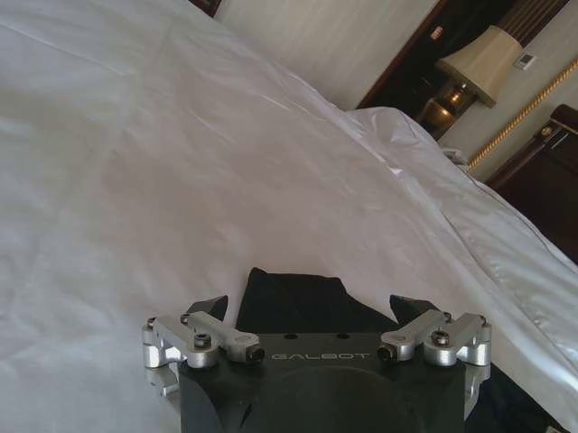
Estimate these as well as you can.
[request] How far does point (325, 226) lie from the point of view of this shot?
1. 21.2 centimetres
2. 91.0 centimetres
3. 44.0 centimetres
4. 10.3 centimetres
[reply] 3
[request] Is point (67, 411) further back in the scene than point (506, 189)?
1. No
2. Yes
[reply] 1
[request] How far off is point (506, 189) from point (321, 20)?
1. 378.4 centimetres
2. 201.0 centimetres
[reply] 2
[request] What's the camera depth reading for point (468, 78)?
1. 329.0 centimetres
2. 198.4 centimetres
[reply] 2
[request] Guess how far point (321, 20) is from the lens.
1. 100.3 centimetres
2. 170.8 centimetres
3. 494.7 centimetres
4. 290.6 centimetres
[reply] 4
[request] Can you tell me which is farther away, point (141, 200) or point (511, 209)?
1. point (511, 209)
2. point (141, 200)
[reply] 1
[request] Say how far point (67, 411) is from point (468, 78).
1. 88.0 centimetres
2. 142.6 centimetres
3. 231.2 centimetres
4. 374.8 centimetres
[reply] 3
